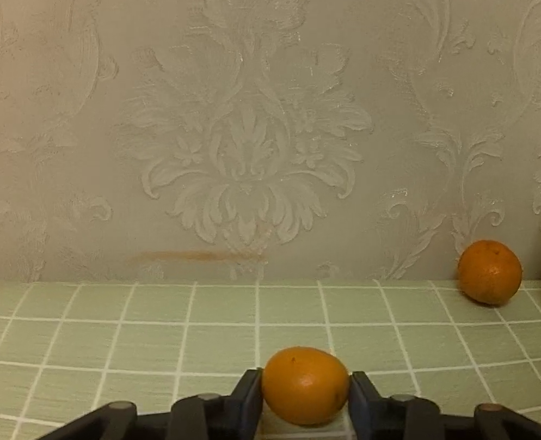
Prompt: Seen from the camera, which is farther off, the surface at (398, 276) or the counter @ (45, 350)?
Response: surface at (398, 276)

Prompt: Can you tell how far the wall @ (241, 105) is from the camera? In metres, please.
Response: 0.225

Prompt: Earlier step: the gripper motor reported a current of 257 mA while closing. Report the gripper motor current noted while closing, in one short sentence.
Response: The gripper motor current was 257 mA.

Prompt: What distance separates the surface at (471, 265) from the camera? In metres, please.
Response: 0.228

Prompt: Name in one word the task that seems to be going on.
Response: Grasping

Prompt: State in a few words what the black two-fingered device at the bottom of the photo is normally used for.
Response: Gripping and holding objects

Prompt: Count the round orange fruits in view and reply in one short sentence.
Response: There are two round orange fruits.

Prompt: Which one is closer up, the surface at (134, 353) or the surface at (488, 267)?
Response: surface at (134, 353)

